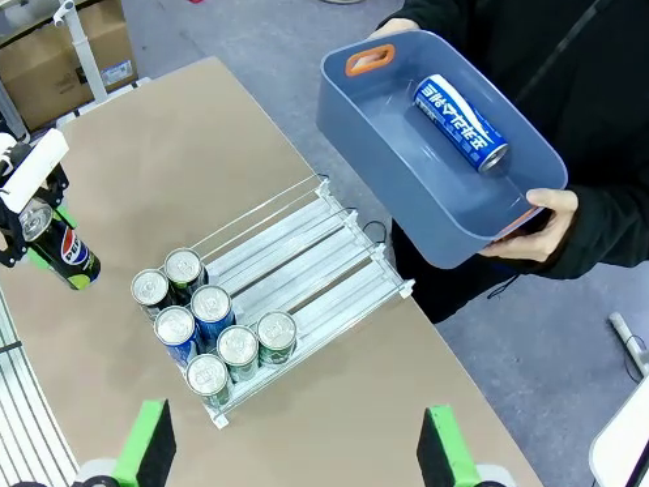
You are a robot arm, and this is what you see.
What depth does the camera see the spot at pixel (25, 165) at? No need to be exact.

The camera is 32 cm from the spot at pixel (25, 165).

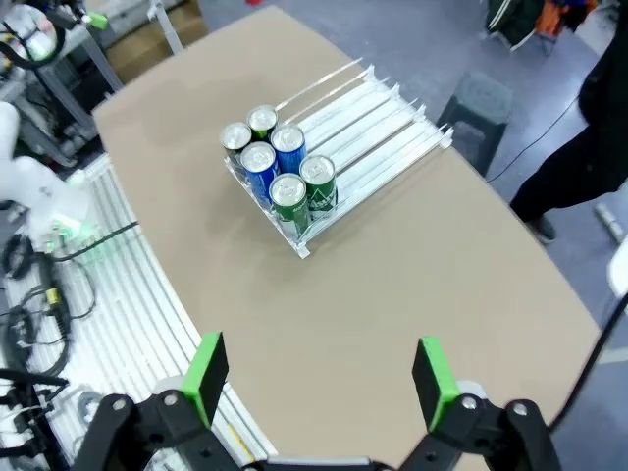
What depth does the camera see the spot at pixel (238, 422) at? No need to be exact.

The camera is 64 cm from the spot at pixel (238, 422).

